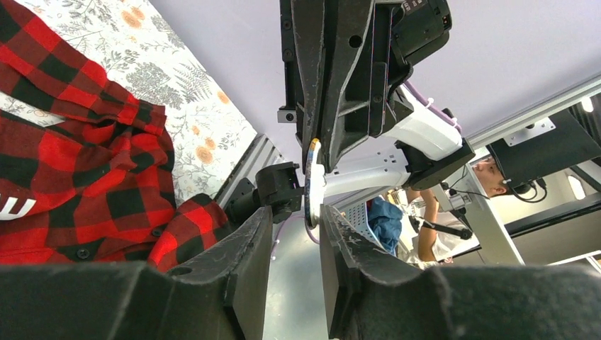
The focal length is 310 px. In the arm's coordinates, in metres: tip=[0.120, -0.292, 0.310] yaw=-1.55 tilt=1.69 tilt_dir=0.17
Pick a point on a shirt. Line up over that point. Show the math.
Shirt: pixel (88, 200)
Going straight down, the gripper lands: below the picture
Offset right in the picture ≈ -0.043 m
Offset up in the picture ≈ 0.152 m
Picture right, in the arm's axes = (cos(yaw), sin(yaw)) = (cos(-1.55), sin(-1.55)) = (0.021, -1.000)
Picture up, in the arm's axes = (-sin(yaw), cos(yaw)) = (1.000, 0.021)
Move = offset right × picture right + offset up × picture up = -0.043 × (0.021, -1.000) + 0.152 × (1.000, 0.021) = (0.151, 0.046) m
Goal = tip + move = (0.120, -0.292) + (0.151, 0.046) = (0.271, -0.246) m
Length of the move = √(0.151² + 0.046²) = 0.158 m
Lined up before the move (within 0.02 m)? 0.158 ≥ 0.02, so no
